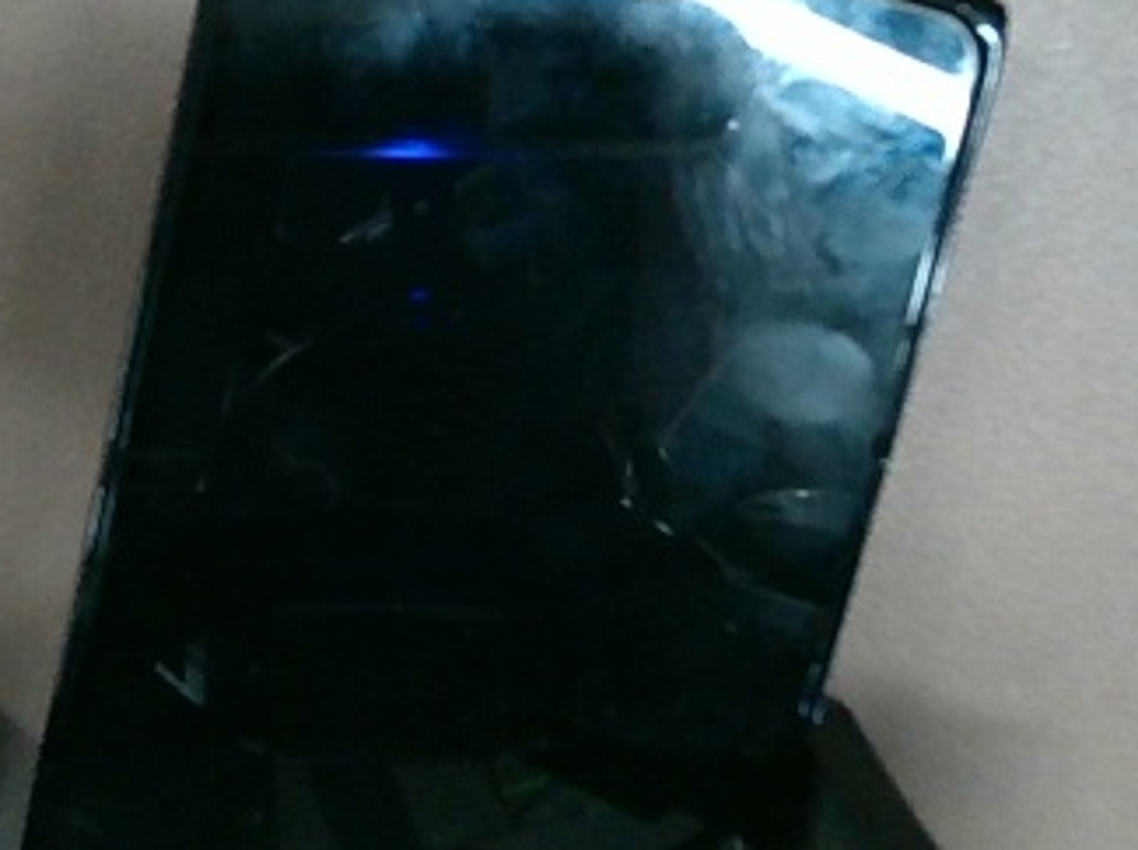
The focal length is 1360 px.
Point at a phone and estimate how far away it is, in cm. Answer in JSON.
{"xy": [554, 208], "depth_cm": 11.9}
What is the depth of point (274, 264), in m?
0.120
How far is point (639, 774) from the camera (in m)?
0.126
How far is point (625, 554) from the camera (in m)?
0.123
